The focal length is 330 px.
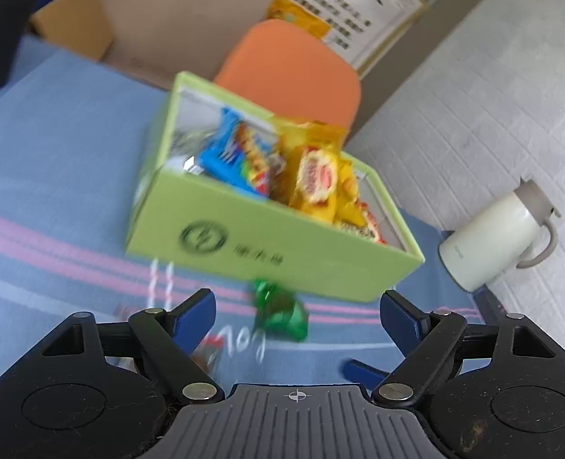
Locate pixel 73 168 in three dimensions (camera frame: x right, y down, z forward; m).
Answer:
(-0.185, -0.051, 0.249)

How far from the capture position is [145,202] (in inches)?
8.13

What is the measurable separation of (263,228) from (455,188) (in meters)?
0.747

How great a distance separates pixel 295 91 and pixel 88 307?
65.8cm

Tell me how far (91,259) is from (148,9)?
656 mm

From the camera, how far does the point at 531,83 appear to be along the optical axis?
0.648 metres

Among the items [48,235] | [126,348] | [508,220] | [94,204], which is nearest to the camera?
[126,348]

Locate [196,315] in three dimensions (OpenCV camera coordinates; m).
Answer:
(-0.032, 0.032, 0.120)

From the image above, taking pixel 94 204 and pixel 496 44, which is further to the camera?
pixel 496 44

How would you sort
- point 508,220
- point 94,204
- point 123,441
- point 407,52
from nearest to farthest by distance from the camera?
point 123,441 < point 94,204 < point 508,220 < point 407,52

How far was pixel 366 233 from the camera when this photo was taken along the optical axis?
0.351m

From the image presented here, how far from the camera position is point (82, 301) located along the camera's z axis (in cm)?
19.1

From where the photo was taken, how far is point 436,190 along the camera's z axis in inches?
33.90

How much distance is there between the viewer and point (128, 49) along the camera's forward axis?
2.098ft

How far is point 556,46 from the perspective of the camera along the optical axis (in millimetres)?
578

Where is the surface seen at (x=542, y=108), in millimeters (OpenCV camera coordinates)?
(656, -303, 613)

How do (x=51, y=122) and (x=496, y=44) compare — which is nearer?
(x=51, y=122)

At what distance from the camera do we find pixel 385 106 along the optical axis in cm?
112.9

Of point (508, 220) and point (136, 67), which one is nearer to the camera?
point (508, 220)

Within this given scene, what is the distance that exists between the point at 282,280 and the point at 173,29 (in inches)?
25.98

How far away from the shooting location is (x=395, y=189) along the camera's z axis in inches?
38.96

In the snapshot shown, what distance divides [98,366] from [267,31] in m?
0.725

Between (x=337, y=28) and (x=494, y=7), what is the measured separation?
0.571 meters
